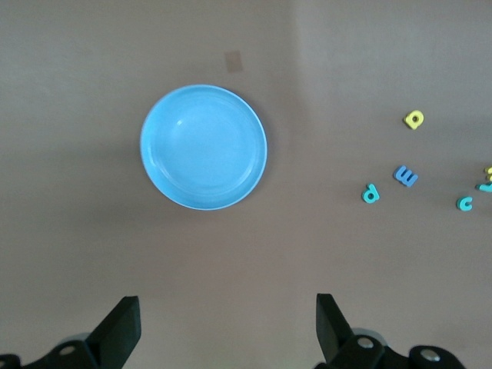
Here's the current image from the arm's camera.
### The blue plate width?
19.7 cm.

